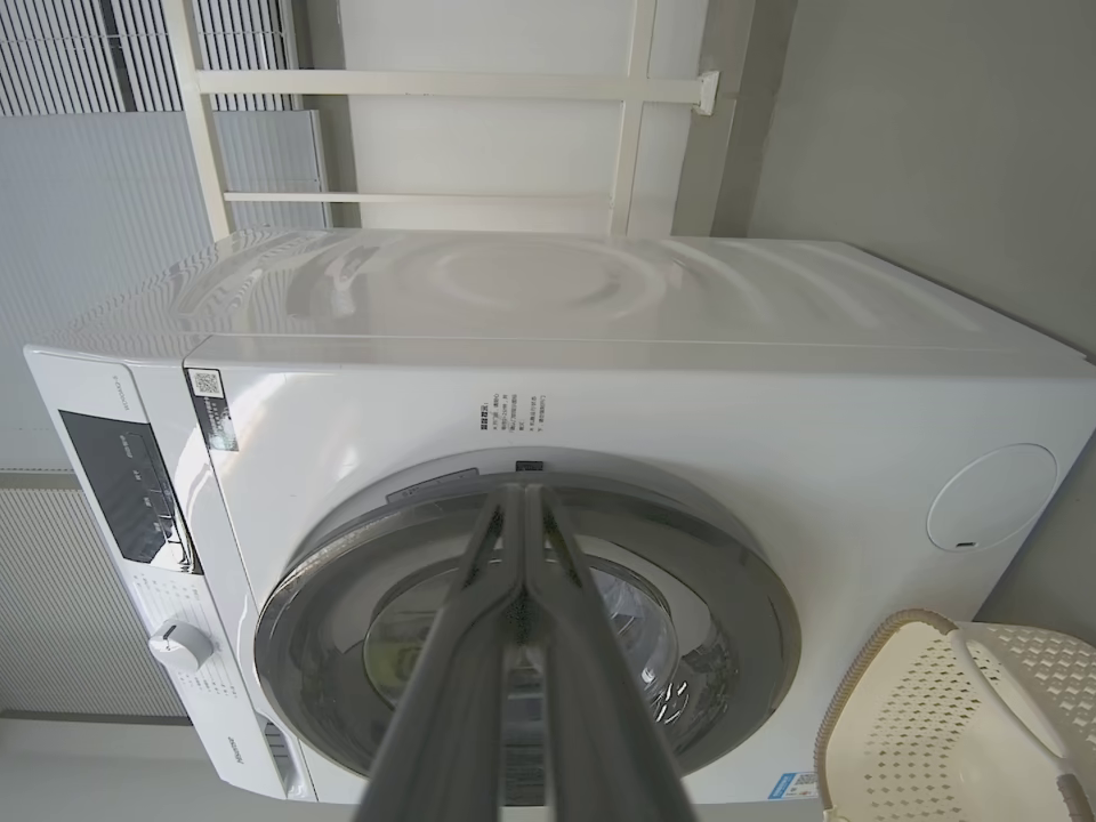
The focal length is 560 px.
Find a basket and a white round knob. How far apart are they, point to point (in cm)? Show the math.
Basket: pixel (956, 763), depth ≈ 51.7 cm
White round knob: pixel (179, 643), depth ≈ 48.7 cm
Gap in the image plane ≈ 74.6 cm
Depth gap = 51.7 − 48.7 = 3.0 cm
Total distance = √(gap in the image plane² + depth gap²) = √(74.6² + 3.0²) = 74.7 cm
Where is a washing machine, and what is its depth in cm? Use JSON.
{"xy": [798, 429], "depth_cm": 39.8}
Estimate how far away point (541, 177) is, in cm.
105.0
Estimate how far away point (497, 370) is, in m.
0.369
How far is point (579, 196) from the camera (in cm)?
104.6
